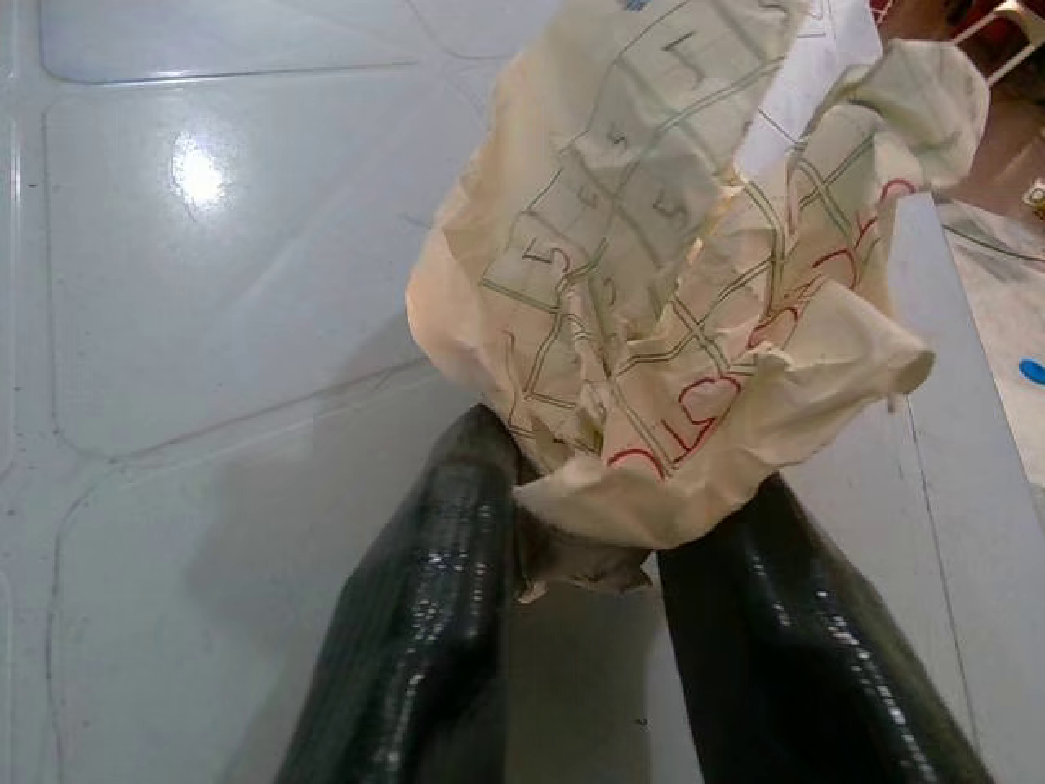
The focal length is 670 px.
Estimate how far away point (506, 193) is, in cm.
10.2
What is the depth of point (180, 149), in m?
0.128
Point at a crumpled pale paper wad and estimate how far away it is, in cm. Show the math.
Position in the image: (668, 262)
Endpoints: (425, 244), (932, 355)
Size in pixels = √((932 - 425)² + (355 - 244)²) = 519 px
Physical size ≈ 7.0 cm
Distance = focal length · physical size / size in pixels = 670 · 7.0 / 519 = 9.0 cm
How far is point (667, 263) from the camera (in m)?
0.090
